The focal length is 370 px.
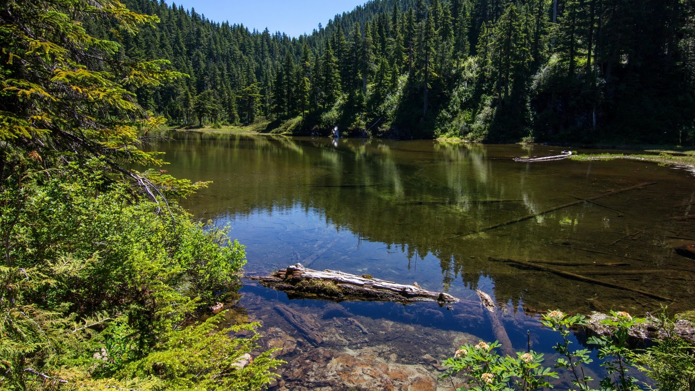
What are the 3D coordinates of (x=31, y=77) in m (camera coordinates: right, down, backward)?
(-5.97, -2.24, -7.36)

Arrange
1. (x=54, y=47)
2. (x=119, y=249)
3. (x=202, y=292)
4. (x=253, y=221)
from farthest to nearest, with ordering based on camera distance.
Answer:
(x=253, y=221)
(x=202, y=292)
(x=54, y=47)
(x=119, y=249)

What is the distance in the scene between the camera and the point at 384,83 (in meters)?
71.3

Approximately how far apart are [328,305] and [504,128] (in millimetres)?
49659

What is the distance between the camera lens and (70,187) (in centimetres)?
587

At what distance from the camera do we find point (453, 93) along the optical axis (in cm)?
6218

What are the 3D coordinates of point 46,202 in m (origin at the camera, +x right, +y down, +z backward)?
(-4.26, 0.10, -5.54)

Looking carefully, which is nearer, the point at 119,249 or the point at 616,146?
the point at 119,249

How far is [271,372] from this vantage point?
22.2ft

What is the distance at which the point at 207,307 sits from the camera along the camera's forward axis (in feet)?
28.6

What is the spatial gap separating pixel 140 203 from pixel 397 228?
30.5ft

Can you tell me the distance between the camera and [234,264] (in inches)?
366

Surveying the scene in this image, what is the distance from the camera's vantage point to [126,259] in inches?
217

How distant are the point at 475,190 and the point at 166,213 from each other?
1694 centimetres

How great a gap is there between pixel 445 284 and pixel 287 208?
10.2 meters

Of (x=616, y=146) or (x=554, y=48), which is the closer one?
(x=616, y=146)

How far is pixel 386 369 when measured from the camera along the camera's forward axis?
6765 millimetres

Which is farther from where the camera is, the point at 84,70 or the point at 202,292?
the point at 202,292

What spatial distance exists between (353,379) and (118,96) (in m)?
7.17

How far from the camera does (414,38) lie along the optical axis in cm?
6904

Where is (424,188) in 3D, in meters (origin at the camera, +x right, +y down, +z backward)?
(4.64, -0.41, -21.91)

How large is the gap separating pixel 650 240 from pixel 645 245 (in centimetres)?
61

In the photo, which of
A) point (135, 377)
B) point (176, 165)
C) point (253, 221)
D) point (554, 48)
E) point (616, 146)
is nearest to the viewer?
point (135, 377)
